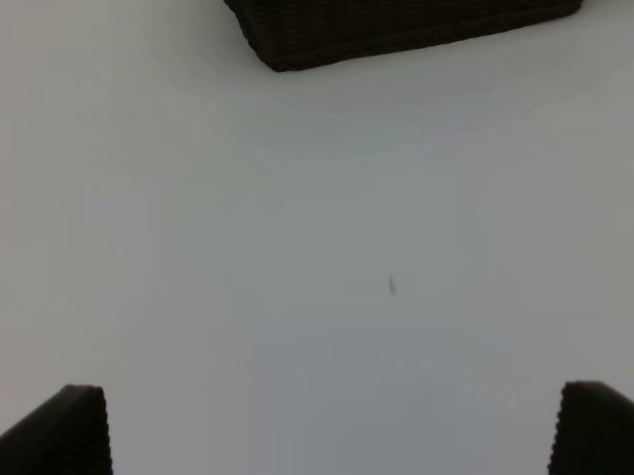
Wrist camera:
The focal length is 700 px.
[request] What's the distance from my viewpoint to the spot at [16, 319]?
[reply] 40.9 cm
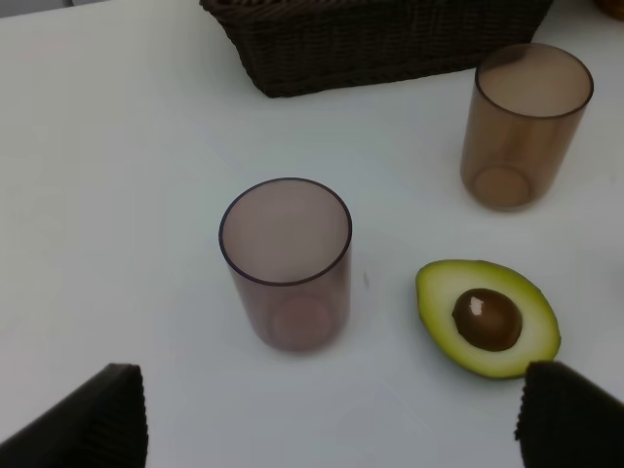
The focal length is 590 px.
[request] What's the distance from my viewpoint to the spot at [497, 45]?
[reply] 50.4 cm
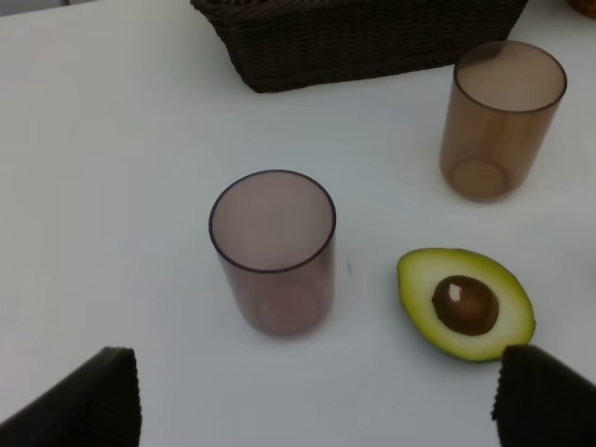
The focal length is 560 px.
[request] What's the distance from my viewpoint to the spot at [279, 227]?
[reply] 37.8 cm
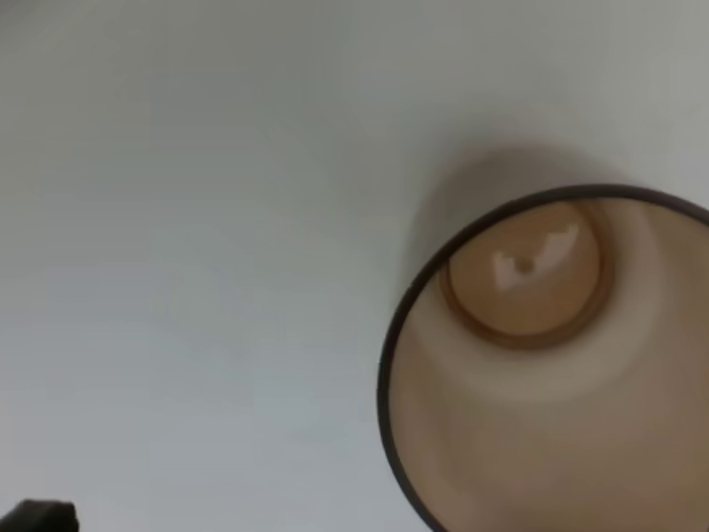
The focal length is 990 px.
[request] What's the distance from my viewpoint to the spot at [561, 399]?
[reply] 25.8 cm
